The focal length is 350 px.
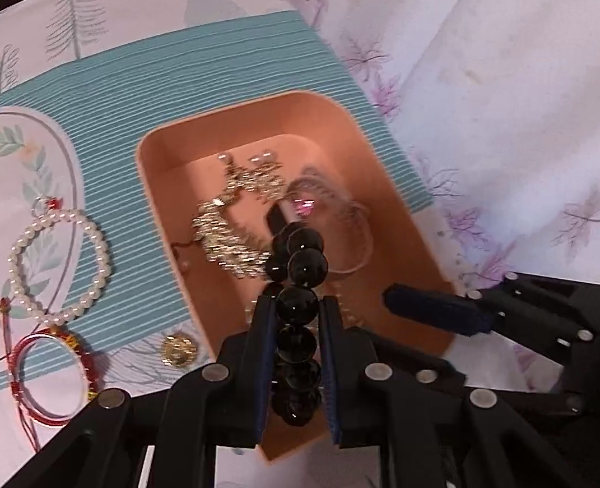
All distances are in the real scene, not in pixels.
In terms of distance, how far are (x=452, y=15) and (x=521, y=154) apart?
157mm

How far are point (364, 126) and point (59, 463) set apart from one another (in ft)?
0.91

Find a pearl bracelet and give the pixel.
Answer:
[59,266]

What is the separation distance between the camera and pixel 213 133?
200 millimetres

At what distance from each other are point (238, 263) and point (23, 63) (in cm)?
27.5

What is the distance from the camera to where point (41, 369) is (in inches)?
6.12

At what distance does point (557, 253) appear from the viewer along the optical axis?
11.11 inches

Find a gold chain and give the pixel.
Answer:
(227, 235)

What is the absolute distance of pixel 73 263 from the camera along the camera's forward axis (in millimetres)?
180

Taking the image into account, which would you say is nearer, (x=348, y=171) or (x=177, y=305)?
(x=177, y=305)

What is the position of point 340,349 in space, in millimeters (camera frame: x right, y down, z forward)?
(11, 30, 94)

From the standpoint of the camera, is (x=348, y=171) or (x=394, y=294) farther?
(x=348, y=171)

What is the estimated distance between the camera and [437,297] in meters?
0.16

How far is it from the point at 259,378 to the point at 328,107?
177 millimetres

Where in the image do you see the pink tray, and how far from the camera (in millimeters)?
(398, 219), 201 millimeters

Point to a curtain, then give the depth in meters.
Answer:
(504,28), 0.216 meters

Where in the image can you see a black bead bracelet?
[298,303]

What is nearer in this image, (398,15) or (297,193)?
(297,193)

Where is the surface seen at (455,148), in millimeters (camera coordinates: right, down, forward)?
(176, -104, 350)

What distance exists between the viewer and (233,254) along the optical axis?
0.633 ft

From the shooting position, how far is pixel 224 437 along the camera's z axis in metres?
0.07

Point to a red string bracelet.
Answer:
(47,376)

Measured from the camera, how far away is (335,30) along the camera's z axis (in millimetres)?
433
